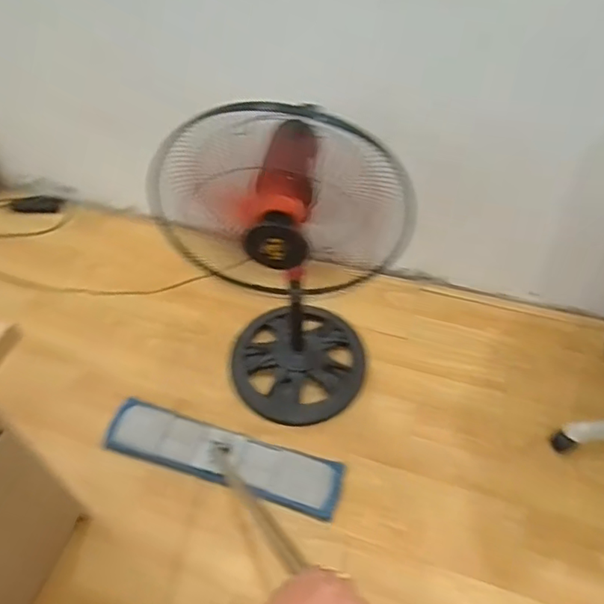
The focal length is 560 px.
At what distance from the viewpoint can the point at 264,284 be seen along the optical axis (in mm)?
1244

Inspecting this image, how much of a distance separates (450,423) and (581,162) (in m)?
0.75

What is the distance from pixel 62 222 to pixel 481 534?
1.59 m

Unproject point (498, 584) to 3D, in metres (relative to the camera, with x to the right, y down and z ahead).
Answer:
(0.426, 0.610, 1.200)

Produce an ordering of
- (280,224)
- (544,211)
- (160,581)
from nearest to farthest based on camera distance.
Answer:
1. (280,224)
2. (160,581)
3. (544,211)

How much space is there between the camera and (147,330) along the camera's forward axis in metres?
1.63

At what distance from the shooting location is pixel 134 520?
4.109 ft

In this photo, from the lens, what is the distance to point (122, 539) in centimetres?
123.0

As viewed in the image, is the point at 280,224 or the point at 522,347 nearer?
the point at 280,224

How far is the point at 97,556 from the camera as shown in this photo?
1214 millimetres

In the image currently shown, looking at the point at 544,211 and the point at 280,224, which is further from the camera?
the point at 544,211

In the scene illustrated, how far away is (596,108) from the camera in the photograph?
1357mm

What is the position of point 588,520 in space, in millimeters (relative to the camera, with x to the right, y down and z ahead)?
(644, 491, 1248)

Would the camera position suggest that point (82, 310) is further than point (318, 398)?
Yes

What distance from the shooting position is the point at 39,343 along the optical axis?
1535 mm

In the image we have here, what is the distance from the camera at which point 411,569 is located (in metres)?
1.24

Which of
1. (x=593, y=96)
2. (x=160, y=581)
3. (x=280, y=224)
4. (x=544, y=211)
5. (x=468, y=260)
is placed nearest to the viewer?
(x=280, y=224)

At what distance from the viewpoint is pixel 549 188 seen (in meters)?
1.52

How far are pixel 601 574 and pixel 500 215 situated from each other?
95.4cm

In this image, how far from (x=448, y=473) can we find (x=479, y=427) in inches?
6.23

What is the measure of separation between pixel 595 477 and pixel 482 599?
1.292 ft

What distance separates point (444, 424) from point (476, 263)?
1.769ft

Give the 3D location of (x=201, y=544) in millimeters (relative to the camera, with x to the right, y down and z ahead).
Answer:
(-228, 551, 1263)
